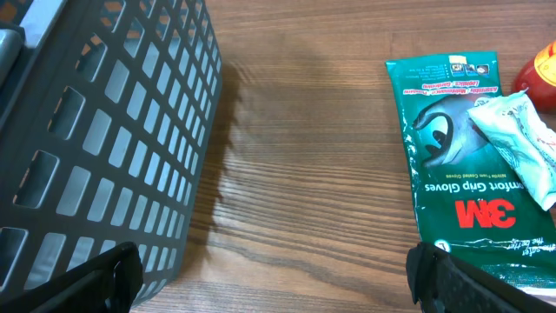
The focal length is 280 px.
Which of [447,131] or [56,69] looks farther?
[447,131]

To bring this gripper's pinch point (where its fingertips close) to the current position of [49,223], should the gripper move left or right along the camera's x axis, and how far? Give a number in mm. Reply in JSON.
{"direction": "left", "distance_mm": 118}

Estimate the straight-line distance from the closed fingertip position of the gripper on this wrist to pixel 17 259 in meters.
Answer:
0.126

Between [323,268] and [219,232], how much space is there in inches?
5.28

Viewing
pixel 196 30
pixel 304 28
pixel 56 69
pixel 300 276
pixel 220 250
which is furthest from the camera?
pixel 304 28

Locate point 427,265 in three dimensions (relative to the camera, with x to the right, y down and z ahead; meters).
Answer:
(0.047, 0.034, 0.088)

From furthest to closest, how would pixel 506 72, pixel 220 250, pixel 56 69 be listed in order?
1. pixel 506 72
2. pixel 220 250
3. pixel 56 69

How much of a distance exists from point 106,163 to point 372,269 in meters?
0.281

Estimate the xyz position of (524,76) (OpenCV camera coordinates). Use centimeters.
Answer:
(29.9, -9.9, 34.0)

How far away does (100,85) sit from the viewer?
6.56 inches

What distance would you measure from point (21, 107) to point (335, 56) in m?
0.387

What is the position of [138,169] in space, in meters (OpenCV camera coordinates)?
(-0.110, 0.009, 0.219)

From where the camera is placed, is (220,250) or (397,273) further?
(220,250)

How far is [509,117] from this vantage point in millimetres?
311

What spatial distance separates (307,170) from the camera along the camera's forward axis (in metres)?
0.366

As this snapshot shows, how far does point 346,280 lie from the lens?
1.030 ft

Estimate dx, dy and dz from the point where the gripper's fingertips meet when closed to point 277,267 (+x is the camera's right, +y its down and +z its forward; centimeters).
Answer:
(-0.1, 9.5, 23.4)

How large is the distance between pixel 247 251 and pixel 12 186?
0.830 ft

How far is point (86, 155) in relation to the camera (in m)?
0.163

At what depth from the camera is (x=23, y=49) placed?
117 mm

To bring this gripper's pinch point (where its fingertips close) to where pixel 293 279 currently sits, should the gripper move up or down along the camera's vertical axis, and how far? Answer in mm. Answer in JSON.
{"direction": "down", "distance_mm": 107}

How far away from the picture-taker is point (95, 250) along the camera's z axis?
180 millimetres

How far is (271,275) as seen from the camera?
327 millimetres

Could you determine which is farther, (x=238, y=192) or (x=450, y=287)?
(x=238, y=192)

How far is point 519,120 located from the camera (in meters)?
0.312

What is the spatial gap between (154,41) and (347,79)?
273 millimetres

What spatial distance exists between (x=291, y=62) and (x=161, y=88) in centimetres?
24.5
